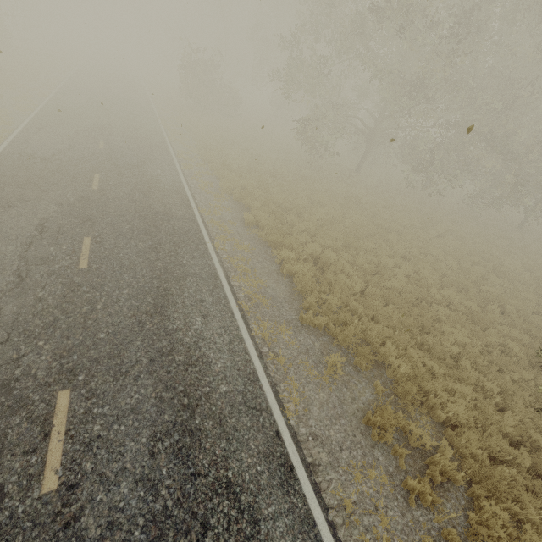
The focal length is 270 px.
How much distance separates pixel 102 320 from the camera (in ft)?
19.9

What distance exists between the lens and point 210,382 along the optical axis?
5586mm

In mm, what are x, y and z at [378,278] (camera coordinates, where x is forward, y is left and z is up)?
(10164, -4018, -270)

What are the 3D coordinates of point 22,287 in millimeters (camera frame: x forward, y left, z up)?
(6250, 5732, -381)

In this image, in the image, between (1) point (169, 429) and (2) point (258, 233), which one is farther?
(2) point (258, 233)

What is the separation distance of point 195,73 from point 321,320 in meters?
28.1

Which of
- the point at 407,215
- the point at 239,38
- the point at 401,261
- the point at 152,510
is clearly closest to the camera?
the point at 152,510

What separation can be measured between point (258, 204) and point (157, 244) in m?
5.65

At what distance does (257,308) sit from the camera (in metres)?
7.91

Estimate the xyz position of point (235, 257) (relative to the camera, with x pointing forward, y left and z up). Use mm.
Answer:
(9539, 1237, 492)

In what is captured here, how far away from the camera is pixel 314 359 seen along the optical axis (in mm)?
6961

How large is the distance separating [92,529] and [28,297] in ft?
16.0

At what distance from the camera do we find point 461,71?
55.5 ft

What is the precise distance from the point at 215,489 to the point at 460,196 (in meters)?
29.1

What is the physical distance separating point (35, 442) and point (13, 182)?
385 inches

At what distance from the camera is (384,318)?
899 centimetres

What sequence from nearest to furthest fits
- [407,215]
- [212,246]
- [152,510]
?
[152,510]
[212,246]
[407,215]

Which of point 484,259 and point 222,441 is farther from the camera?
point 484,259

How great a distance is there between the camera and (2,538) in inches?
131

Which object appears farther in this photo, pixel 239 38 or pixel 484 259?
pixel 239 38

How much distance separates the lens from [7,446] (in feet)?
13.1

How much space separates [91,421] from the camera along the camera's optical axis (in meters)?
4.51

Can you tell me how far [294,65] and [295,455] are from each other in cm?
2251
